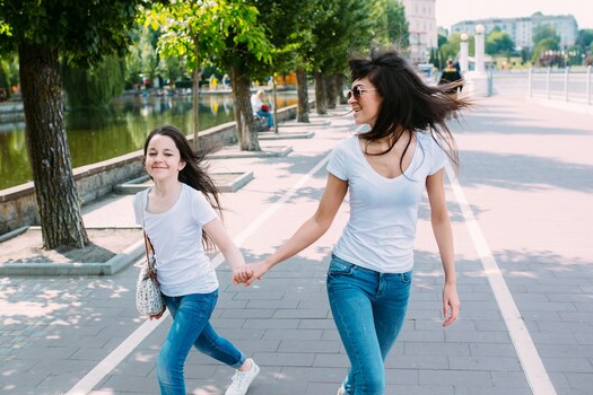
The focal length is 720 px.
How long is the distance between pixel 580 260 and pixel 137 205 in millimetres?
4881

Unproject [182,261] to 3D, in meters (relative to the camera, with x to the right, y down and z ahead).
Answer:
(-0.59, 0.33, 3.71)

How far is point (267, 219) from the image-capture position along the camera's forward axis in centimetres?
974

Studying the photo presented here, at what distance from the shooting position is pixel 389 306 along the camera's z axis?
10.8 feet

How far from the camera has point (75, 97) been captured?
149ft

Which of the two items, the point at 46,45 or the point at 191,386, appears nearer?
the point at 191,386

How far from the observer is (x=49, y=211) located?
316 inches

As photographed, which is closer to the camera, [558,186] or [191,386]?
[191,386]

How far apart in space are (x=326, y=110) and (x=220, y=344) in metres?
31.0

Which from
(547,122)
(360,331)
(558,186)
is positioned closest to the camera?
(360,331)

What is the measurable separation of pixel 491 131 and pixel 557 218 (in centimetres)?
1245

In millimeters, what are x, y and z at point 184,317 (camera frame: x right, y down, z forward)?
(-559, 602, 3607)

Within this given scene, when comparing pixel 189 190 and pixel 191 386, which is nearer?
pixel 189 190

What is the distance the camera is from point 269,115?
2493 cm

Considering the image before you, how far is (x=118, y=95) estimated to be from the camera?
4801 cm

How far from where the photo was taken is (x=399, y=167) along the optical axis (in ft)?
10.5

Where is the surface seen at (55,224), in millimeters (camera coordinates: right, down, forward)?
(-2690, 297, 8024)

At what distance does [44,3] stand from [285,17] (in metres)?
10.8

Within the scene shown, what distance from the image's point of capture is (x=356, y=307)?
3142mm

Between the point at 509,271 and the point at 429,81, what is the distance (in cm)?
374

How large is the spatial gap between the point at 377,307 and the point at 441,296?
2.96 meters

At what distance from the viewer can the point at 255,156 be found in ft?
56.4

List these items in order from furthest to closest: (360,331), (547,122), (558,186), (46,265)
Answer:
(547,122) > (558,186) > (46,265) > (360,331)
